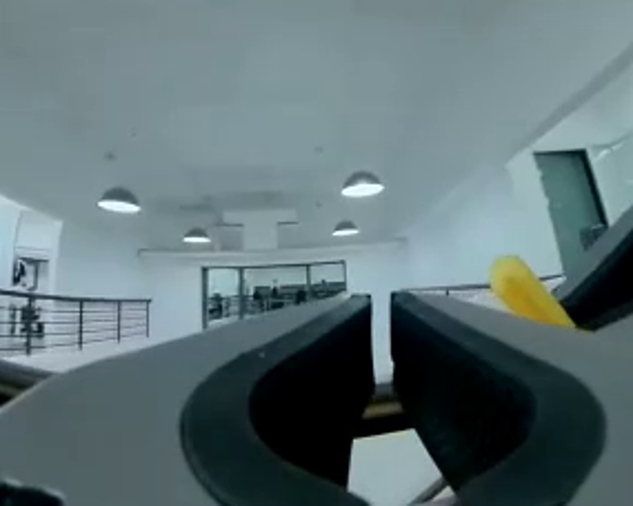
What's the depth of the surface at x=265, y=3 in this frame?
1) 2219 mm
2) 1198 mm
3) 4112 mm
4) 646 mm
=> 1)
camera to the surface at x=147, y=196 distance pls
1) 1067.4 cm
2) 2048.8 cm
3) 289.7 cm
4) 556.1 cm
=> 4)
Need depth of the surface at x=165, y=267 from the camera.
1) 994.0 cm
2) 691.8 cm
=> 2)
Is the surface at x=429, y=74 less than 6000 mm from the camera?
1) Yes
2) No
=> 1)
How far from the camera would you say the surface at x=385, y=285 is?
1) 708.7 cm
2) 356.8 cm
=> 1)
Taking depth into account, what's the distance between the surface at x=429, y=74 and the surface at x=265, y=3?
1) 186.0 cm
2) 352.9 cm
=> 1)
